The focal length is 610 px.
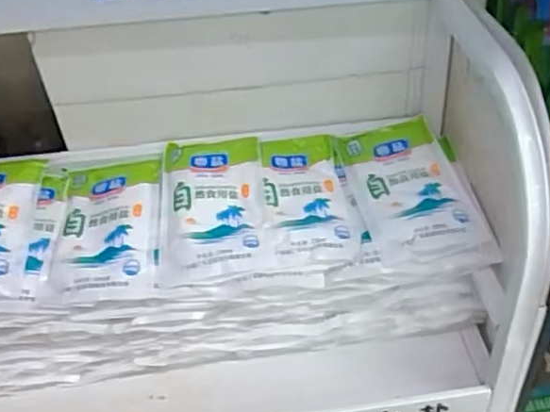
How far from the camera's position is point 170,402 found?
62.4cm

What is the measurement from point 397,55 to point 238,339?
0.349 meters

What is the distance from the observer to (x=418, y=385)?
0.594m

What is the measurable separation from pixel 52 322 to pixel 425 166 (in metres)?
0.405

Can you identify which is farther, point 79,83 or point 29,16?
point 79,83

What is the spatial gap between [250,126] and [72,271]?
25.3 cm

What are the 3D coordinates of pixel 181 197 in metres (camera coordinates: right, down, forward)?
(-0.095, -0.009, 0.638)

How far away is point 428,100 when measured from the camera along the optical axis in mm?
701

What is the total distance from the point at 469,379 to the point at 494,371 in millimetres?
29

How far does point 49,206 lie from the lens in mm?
662

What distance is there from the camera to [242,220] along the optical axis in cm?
62.0

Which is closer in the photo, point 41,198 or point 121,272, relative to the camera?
point 121,272

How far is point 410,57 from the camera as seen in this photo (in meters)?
0.668

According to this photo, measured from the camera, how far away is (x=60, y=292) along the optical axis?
58.1cm

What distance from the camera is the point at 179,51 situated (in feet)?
2.082

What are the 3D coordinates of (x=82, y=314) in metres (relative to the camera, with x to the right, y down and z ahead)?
(-0.179, 0.101, 0.587)

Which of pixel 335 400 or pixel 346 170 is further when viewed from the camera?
pixel 346 170

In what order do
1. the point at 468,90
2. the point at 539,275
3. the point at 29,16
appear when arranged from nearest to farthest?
the point at 539,275 → the point at 29,16 → the point at 468,90

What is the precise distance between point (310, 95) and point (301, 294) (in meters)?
0.233

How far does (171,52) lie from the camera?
63.6 centimetres

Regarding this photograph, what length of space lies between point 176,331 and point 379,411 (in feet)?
0.690

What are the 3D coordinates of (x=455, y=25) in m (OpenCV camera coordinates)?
(0.188, -0.188, 0.631)

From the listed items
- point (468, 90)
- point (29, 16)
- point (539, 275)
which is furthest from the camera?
point (468, 90)
